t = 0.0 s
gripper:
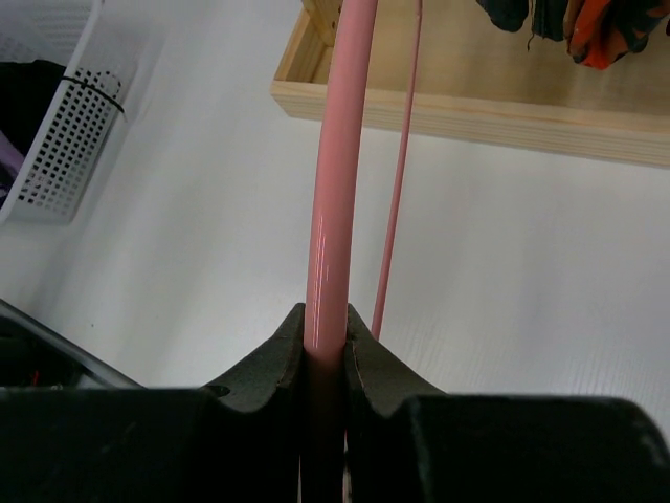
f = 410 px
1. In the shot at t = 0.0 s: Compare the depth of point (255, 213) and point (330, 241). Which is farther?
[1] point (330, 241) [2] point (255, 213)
2
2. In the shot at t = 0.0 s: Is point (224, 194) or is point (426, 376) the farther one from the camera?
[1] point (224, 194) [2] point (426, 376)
1
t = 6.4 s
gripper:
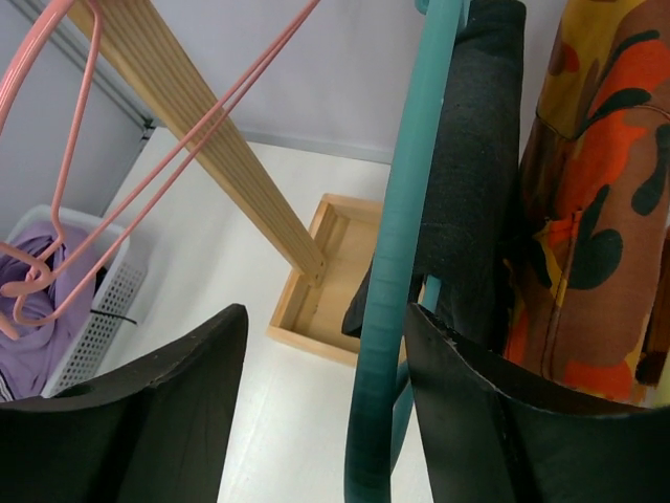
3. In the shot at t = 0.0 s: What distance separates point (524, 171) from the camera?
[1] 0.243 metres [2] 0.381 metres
2
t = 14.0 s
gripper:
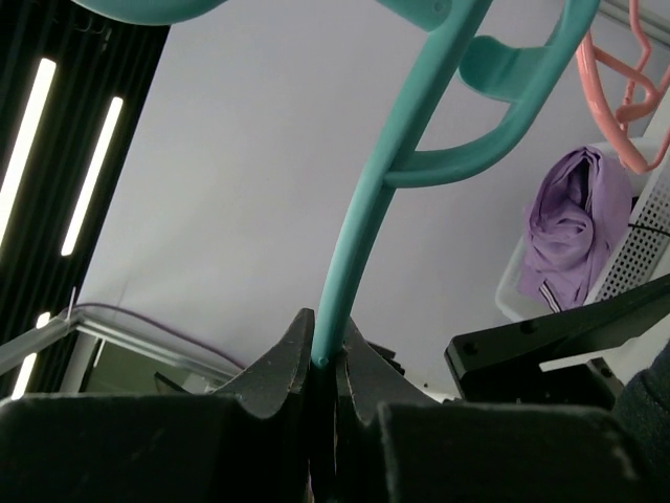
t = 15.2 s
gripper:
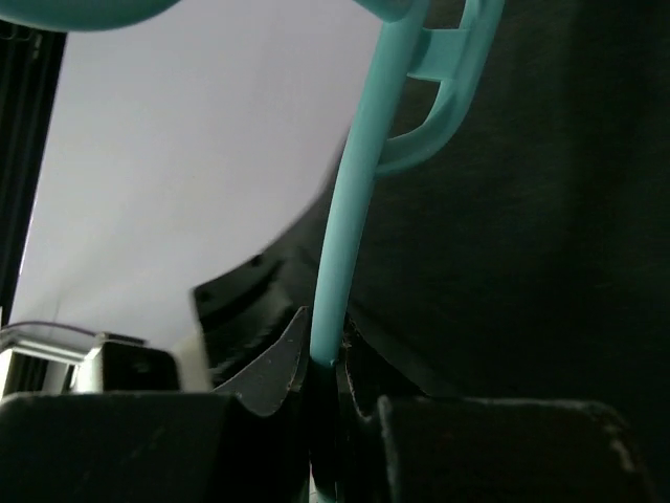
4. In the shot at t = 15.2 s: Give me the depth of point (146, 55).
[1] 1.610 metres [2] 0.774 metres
2
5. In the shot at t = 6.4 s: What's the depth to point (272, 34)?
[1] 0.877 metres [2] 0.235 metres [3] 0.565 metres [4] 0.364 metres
3
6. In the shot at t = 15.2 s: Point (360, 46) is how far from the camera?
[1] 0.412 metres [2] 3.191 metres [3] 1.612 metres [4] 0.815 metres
4
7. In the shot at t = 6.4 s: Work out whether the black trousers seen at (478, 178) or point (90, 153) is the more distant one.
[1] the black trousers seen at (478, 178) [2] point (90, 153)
2
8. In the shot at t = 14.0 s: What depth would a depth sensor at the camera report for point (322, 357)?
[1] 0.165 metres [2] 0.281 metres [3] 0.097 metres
3
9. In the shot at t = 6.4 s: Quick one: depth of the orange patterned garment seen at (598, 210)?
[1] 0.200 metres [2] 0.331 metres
1
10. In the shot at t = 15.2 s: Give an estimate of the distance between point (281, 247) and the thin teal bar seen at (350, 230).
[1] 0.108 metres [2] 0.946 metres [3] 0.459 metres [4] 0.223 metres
1
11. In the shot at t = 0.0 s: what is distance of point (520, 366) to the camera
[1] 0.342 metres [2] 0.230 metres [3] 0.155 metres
1
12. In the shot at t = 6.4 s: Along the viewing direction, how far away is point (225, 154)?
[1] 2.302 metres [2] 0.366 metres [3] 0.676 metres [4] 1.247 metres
2
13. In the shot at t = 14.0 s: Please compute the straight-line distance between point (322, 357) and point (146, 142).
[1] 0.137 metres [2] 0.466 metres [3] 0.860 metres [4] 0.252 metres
3
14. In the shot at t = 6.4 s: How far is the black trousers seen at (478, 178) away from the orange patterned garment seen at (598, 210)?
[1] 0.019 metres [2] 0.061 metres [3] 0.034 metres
2
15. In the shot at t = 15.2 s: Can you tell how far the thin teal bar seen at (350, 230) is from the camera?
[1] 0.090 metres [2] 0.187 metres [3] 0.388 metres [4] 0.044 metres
1
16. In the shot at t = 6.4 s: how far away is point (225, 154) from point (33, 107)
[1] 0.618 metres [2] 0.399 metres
1
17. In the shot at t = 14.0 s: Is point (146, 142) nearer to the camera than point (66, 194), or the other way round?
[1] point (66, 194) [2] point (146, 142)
2
